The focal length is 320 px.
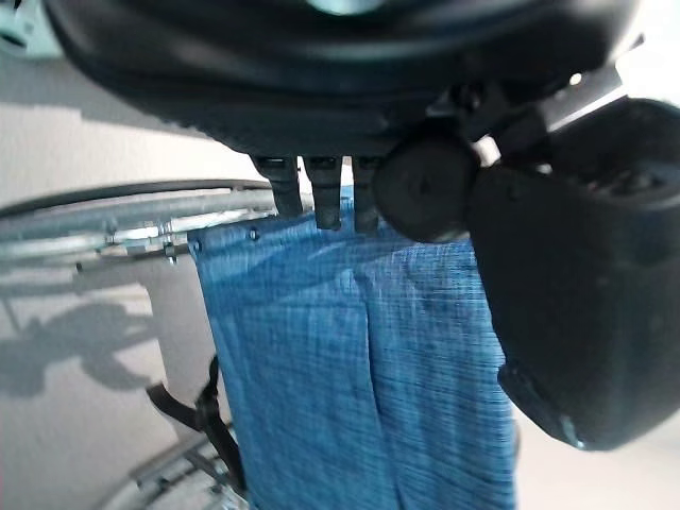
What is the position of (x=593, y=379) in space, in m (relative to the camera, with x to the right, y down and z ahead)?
(0.047, 0.022, 0.063)

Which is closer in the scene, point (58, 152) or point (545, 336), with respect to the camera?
point (545, 336)

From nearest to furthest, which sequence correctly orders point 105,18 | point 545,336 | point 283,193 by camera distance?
point 105,18, point 545,336, point 283,193

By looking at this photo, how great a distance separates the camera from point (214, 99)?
5.8cm

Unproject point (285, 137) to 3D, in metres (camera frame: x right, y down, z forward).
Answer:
(-0.016, -0.030, 0.076)

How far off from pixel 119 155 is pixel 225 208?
411 millimetres

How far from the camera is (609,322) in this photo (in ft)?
0.18

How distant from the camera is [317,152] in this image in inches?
3.40

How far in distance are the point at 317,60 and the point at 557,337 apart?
0.07m

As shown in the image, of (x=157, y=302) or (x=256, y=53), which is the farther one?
(x=157, y=302)

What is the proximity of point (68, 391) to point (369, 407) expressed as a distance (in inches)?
24.13

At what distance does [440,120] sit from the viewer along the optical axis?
6.5cm

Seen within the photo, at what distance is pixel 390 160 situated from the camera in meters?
0.08

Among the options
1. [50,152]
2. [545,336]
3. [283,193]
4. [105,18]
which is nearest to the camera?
[105,18]

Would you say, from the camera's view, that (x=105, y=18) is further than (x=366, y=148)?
No

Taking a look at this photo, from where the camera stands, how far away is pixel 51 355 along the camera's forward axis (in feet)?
1.80

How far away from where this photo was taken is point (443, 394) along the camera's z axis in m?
0.21

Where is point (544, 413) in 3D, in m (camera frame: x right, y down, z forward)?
(0.044, 0.034, 0.075)

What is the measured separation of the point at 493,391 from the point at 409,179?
15.7 cm

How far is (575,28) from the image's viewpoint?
0.04 metres

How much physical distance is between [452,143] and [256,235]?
0.22 metres

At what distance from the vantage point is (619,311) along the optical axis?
2.15 inches

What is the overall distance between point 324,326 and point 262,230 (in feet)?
0.30
